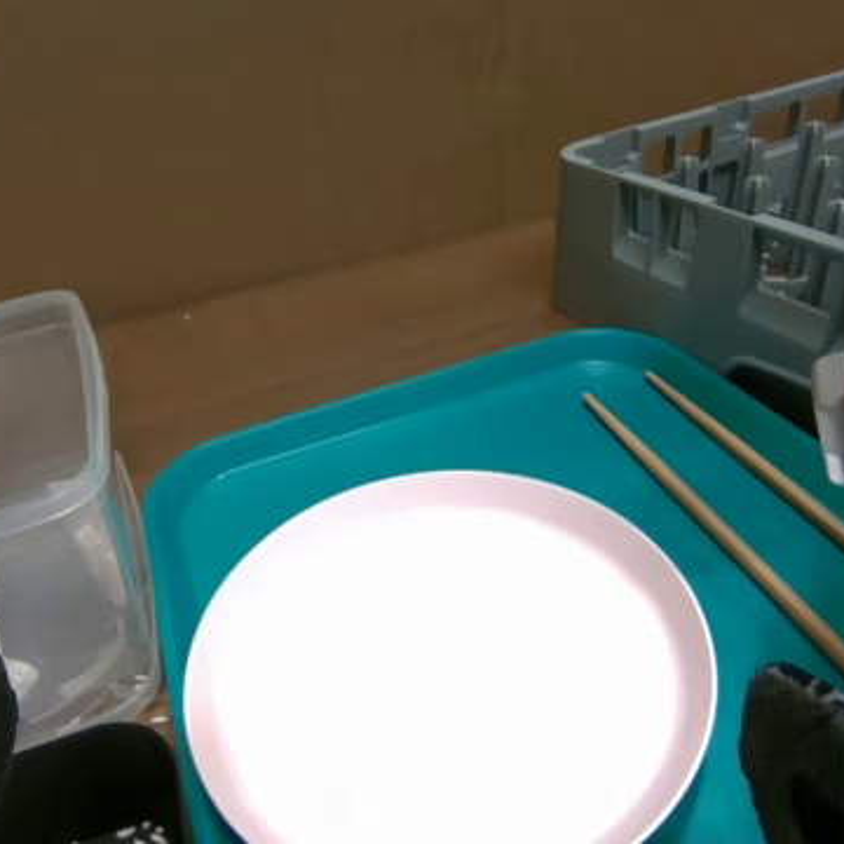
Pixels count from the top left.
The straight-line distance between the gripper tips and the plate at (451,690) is 19 cm.
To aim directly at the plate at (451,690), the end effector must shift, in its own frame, down.
